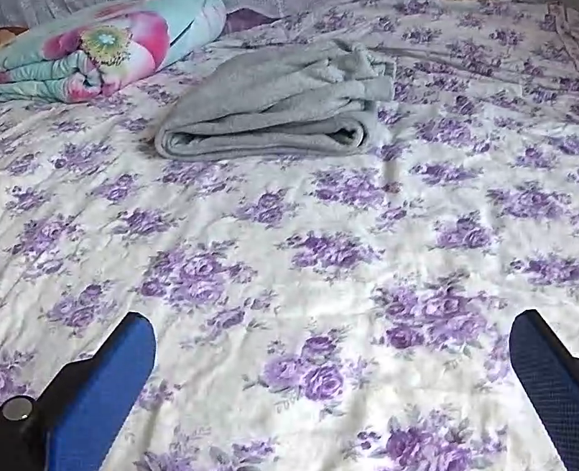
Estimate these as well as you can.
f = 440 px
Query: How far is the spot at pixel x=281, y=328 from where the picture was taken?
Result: 25.1 cm
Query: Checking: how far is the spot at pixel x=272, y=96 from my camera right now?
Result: 42.9 cm
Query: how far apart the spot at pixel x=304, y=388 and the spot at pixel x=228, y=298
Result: 8.6 cm
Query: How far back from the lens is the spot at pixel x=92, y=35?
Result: 60.5 cm
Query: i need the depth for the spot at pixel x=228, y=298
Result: 27.8 cm
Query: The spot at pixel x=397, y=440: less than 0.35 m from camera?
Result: yes
